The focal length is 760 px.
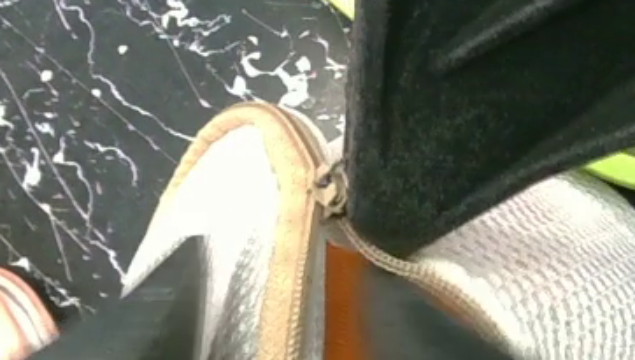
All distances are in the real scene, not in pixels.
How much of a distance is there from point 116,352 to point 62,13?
0.365 meters

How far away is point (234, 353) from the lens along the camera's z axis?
11.7cm

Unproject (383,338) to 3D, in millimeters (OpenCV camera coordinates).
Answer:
(8, 20, 99)

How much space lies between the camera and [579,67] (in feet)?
0.320

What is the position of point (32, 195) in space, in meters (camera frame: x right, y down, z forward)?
(-0.151, 0.008, 0.395)

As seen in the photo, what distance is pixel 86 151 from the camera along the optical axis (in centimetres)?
39.0

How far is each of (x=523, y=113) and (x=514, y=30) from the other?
0.014m

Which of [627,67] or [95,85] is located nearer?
[627,67]

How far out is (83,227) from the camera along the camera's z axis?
15.02 inches

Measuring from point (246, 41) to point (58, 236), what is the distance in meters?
0.138

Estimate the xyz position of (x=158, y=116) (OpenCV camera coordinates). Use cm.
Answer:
(-8.0, -3.2, 38.1)

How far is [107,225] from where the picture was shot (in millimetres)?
377

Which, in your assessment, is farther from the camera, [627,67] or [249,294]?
[249,294]

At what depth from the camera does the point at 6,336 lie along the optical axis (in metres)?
0.340

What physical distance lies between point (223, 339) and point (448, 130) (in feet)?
0.161

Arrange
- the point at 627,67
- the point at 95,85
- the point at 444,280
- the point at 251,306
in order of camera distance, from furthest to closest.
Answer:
the point at 95,85 → the point at 444,280 → the point at 251,306 → the point at 627,67

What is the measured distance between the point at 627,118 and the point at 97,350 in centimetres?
7.2

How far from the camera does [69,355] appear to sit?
87mm

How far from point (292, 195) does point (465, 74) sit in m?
0.039

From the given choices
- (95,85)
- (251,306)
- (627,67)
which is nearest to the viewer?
(627,67)

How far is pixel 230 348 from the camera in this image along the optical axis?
11.9 centimetres

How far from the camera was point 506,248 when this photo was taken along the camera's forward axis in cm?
15.6

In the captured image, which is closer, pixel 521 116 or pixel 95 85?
pixel 521 116
